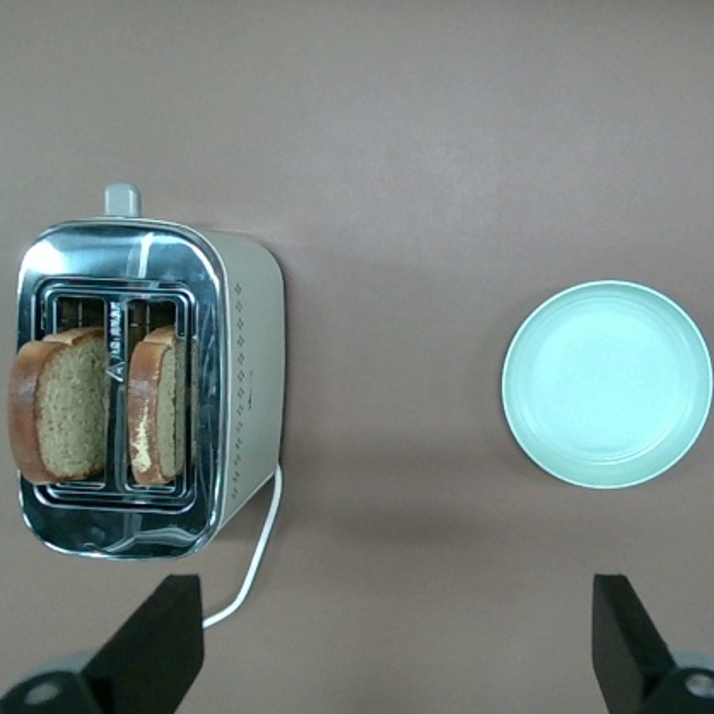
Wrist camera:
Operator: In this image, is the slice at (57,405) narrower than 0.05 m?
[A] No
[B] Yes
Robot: [A] No
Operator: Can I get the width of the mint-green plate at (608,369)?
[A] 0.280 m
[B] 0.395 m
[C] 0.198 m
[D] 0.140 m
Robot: [C] 0.198 m
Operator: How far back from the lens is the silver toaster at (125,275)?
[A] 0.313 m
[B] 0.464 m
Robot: [B] 0.464 m
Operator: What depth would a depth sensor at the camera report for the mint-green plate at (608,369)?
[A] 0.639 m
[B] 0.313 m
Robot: [A] 0.639 m
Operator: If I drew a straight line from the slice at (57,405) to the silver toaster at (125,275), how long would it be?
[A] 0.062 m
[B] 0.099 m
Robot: [B] 0.099 m
